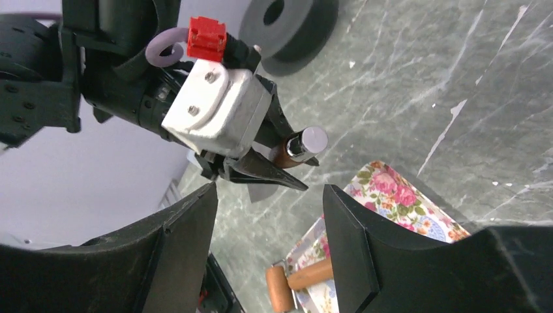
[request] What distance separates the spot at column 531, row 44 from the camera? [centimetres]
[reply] 28.8 centimetres.
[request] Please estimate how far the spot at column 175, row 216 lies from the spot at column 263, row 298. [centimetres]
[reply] 40.1 centimetres.
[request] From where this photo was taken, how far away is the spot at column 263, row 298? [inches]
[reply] 17.4 inches.
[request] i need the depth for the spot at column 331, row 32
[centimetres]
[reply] 49.4 centimetres.
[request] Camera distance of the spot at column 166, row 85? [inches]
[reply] 8.6 inches.
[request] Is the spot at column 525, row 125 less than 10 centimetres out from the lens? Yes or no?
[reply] No.
